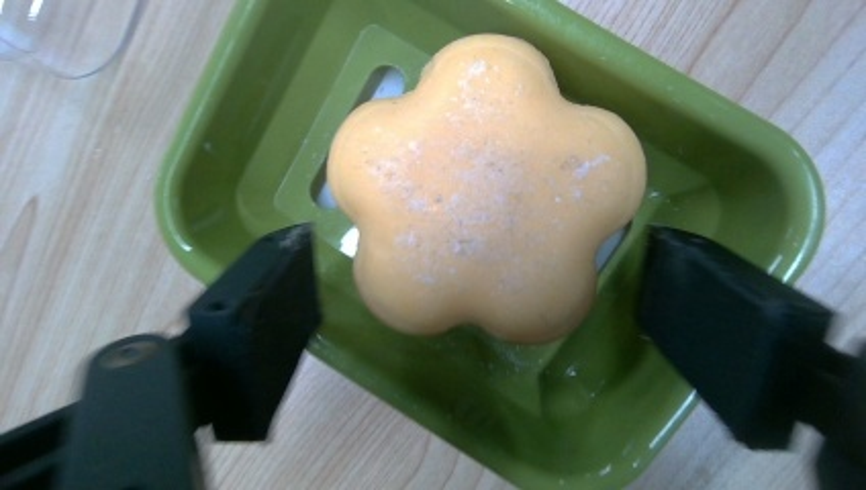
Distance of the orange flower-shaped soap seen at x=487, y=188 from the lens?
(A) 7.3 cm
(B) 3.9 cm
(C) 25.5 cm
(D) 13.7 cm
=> A
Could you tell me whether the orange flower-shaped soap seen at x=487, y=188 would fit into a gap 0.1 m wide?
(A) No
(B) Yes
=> B
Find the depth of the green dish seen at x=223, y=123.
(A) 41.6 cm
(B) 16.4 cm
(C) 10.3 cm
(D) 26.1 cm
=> C
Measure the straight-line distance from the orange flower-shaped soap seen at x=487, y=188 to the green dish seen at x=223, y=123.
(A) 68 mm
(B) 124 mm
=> A
